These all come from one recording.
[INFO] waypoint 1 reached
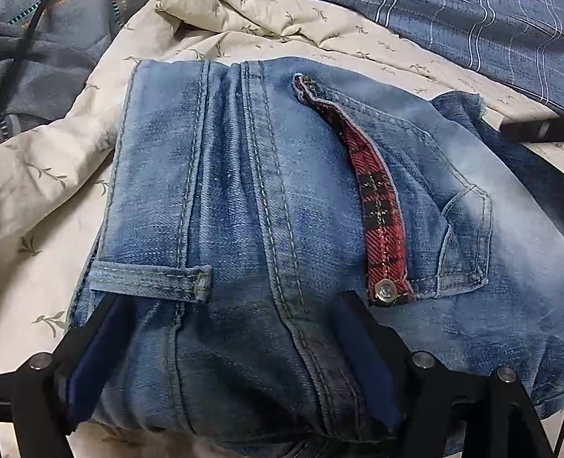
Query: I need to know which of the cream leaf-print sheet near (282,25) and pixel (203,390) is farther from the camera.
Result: The cream leaf-print sheet near (282,25).
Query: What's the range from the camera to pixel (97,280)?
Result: 4 inches.
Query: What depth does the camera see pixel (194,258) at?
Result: 4 inches.
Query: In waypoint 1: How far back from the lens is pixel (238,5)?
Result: 11 inches.
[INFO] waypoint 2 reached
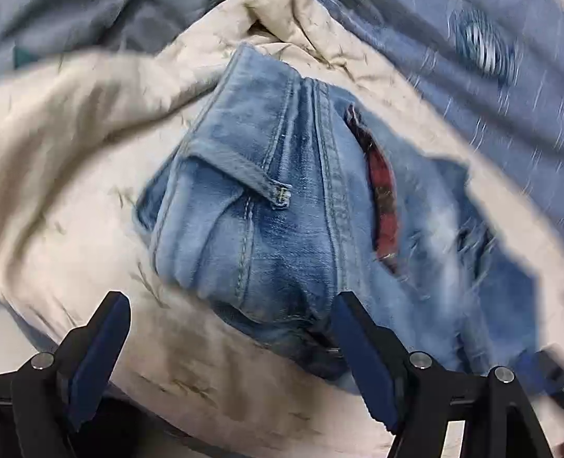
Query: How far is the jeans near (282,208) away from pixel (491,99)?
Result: 20 inches.
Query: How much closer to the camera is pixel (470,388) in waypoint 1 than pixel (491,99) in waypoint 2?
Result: 15 inches.
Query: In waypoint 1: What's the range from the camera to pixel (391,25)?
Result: 14 inches.
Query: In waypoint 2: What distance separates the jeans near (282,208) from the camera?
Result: 5 inches.
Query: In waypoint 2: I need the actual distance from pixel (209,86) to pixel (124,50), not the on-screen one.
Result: 3 inches.
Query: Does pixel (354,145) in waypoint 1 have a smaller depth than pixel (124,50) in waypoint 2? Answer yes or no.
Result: Yes.
